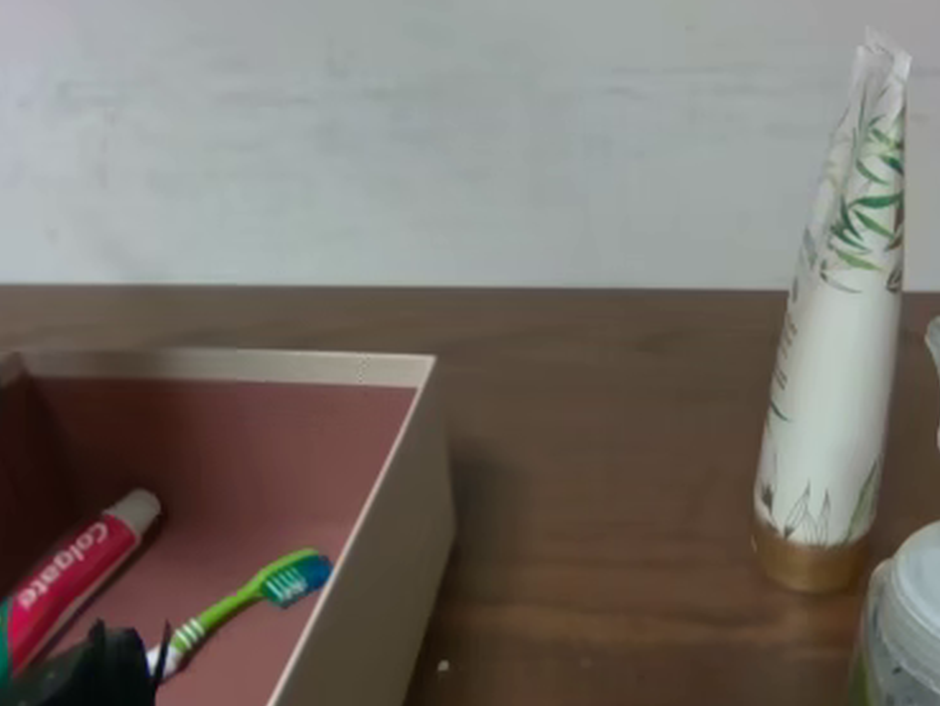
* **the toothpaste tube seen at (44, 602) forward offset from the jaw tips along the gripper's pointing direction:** 7.3 in
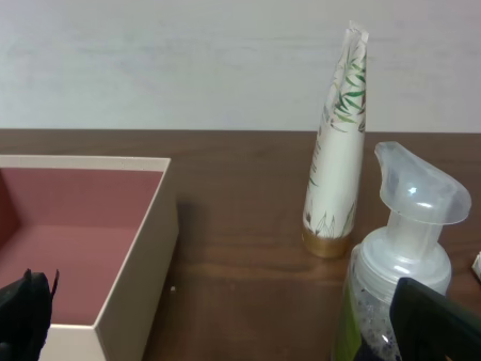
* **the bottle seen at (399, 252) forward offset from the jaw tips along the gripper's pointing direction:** 2.4 in
